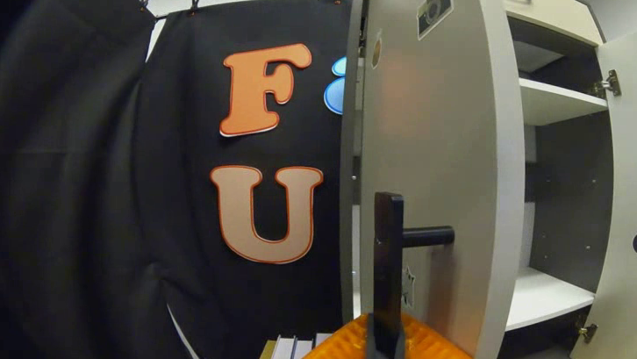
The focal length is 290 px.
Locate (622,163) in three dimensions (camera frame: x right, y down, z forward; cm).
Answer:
(29.3, -1.9, 15.2)

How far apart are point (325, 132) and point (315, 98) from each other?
2.43 inches

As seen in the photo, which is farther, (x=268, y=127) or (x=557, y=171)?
(x=268, y=127)

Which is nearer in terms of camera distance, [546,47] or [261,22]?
[546,47]

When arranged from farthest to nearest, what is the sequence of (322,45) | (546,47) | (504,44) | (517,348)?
(322,45) > (517,348) > (546,47) > (504,44)

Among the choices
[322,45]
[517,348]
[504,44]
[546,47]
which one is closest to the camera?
[504,44]

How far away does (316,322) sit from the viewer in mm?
413

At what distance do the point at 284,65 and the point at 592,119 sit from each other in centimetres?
43.5

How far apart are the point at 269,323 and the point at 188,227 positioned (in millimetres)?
222

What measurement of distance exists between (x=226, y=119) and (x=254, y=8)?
243 mm

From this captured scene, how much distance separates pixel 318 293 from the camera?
1.342 ft

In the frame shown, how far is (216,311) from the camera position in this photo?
1.380 ft

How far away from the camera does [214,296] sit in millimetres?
420

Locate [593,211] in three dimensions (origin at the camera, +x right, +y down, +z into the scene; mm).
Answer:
(301, 44, 198)

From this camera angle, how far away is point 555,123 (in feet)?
0.87

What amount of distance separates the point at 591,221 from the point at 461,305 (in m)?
0.27

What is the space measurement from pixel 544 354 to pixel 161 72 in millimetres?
750

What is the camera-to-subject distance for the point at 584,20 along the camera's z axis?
153 millimetres

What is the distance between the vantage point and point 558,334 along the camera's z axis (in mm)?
209

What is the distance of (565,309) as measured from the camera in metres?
0.17

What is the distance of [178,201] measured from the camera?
0.41m

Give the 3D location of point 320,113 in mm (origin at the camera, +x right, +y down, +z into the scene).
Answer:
(0, -109, 402)
